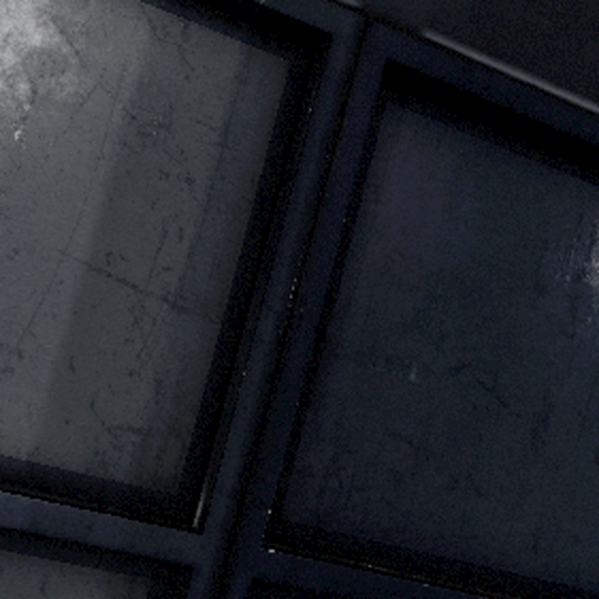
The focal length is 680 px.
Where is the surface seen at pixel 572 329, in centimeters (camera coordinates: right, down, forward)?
(57, 8, 167)

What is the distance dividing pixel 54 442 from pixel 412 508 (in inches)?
29.8

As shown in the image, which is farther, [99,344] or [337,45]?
[337,45]

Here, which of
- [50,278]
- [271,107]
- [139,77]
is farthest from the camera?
[271,107]

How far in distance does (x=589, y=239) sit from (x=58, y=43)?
1.21 metres

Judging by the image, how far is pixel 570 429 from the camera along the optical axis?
165 centimetres

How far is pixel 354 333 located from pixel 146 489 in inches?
20.6

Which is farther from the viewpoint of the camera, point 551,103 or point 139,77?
point 551,103

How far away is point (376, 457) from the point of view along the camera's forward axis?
144 cm

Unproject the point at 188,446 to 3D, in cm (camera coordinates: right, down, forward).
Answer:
(-21, 28, 126)

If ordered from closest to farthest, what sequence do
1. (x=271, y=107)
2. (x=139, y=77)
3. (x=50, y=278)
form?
(x=50, y=278)
(x=139, y=77)
(x=271, y=107)

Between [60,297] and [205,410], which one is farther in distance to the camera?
[205,410]

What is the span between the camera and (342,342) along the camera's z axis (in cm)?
142

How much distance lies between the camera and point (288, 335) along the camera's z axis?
131 cm

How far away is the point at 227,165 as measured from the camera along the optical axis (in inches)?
52.4

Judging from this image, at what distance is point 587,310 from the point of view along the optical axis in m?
1.69

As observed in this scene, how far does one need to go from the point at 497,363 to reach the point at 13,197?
106 cm

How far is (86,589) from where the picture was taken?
1.16 meters

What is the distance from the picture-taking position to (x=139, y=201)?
1.25 m

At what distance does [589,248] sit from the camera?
5.58ft

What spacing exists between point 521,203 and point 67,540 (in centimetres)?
118

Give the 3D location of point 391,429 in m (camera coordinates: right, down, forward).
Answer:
(0.17, 0.27, 1.46)

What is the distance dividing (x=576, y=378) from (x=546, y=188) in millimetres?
421
